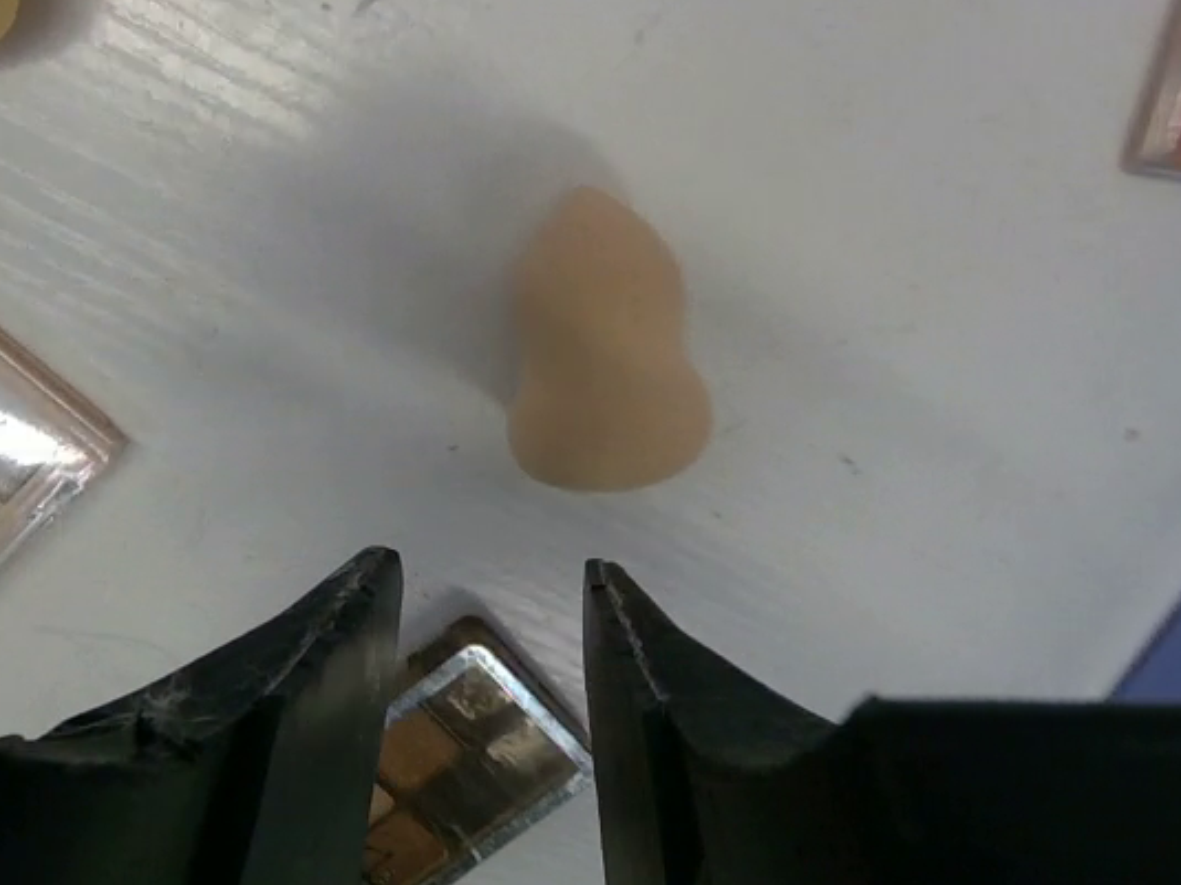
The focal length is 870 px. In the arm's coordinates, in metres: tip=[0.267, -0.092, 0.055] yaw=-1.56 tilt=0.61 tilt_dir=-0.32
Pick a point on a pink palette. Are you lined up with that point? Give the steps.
Pink palette: pixel (1179, 137)
Going straight down, the gripper lands at: (450, 495)
Offset right in the image ≈ 0.158 m
Offset up in the image ≈ 0.076 m
Image right, in the arm's axes = (cos(yaw), sin(yaw)) = (cos(-1.56), sin(-1.56)) = (0.011, -1.000)
Image up, in the arm's axes = (-sin(yaw), cos(yaw)) = (1.000, 0.011)
Move = offset right × image right + offset up × image up = 0.158 × (0.011, -1.000) + 0.076 × (1.000, 0.011) = (0.078, -0.157) m
Goal = tip + move = (0.267, -0.092) + (0.078, -0.157) = (0.345, -0.249) m
Distance to move = √(0.078² + (-0.157)²) = 0.175 m
Lined up (within 0.02 m)? 0.175 ≥ 0.02, so no
